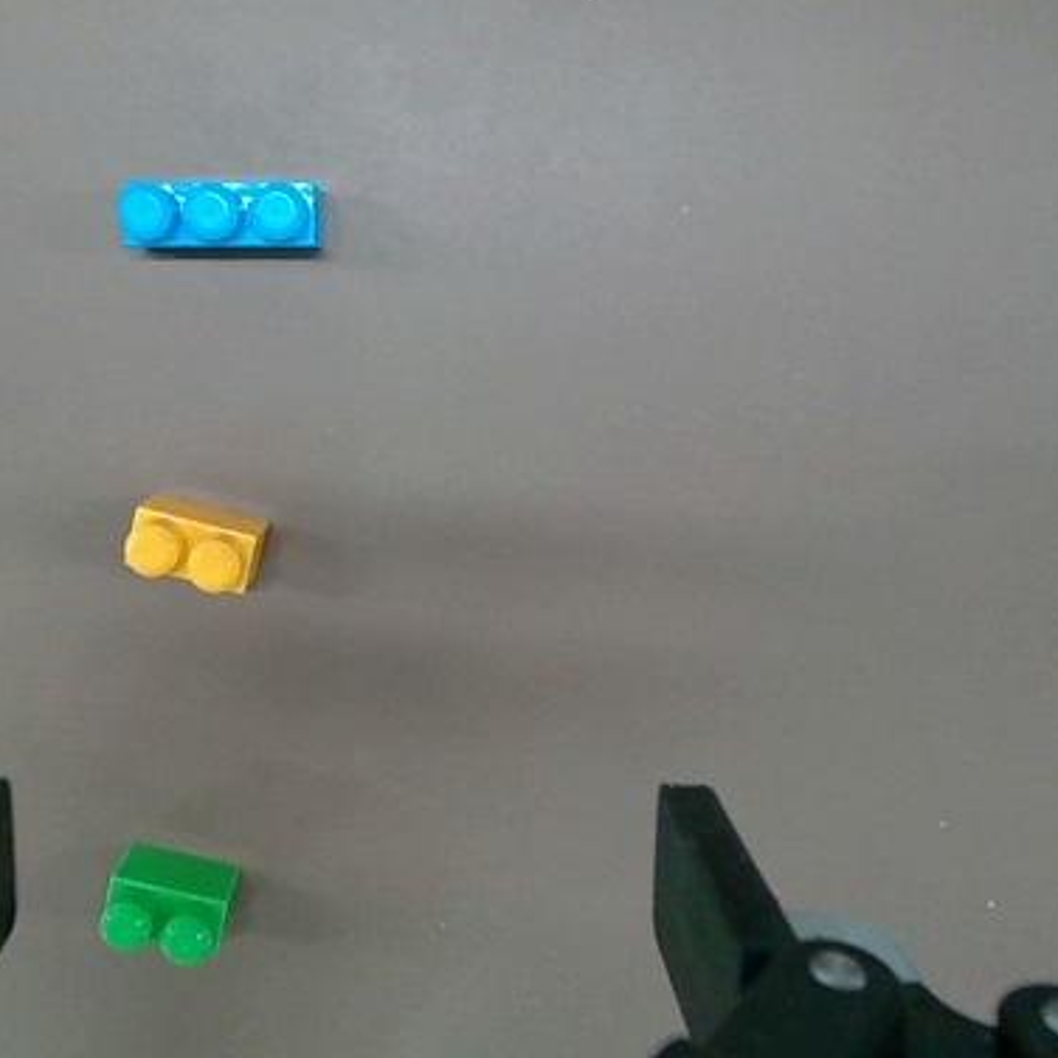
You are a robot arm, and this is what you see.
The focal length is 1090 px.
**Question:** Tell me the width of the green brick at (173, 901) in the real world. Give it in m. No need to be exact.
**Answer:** The green brick at (173, 901): about 0.06 metres.

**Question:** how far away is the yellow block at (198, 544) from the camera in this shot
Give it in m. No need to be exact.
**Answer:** 0.54 metres, roughly.

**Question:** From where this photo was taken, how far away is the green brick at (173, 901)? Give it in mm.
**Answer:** 563 millimetres or so.

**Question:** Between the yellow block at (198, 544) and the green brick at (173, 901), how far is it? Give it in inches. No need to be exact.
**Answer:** approx 8 inches

